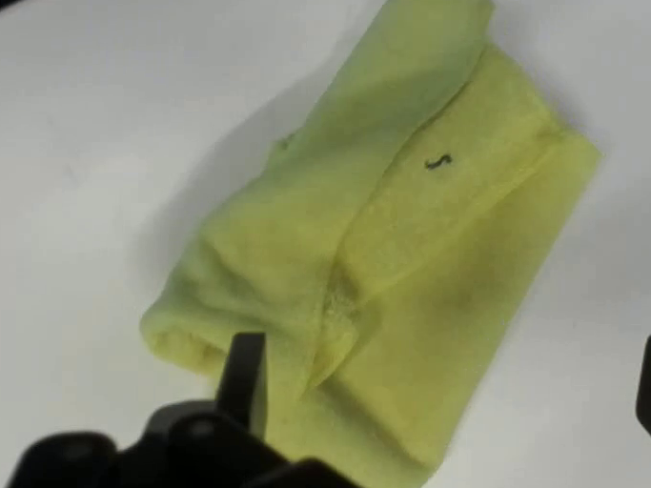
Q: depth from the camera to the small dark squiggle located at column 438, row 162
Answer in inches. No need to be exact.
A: 11 in
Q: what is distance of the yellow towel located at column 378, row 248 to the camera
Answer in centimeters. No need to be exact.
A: 29 cm
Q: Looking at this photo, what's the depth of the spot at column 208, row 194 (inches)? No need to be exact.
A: 12 in
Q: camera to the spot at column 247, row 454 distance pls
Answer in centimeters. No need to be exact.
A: 11 cm
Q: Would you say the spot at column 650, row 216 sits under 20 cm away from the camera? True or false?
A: false
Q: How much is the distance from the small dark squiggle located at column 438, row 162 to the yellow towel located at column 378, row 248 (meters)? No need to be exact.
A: 0.04 m
